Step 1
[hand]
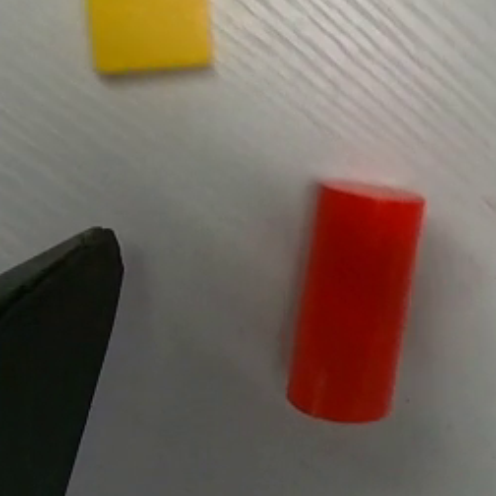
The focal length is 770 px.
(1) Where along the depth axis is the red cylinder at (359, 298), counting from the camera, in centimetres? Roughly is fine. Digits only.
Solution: 17
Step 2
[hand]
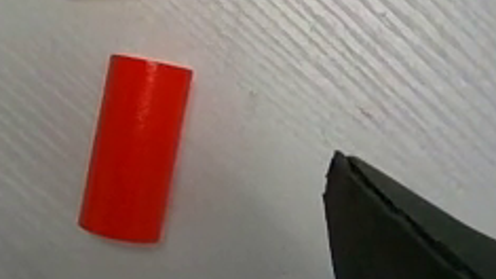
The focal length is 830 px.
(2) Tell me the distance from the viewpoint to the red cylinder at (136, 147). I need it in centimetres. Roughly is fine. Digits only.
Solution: 23
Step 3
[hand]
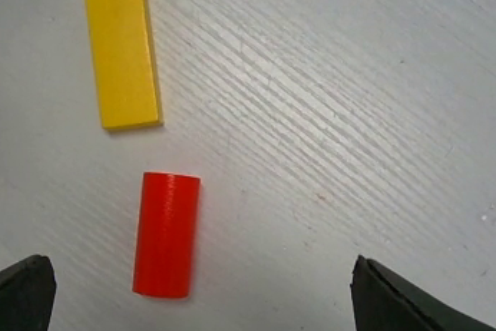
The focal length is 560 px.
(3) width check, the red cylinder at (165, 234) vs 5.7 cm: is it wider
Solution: no
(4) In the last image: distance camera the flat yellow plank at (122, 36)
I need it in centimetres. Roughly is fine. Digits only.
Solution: 24
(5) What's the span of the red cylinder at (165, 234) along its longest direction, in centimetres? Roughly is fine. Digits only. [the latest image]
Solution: 5
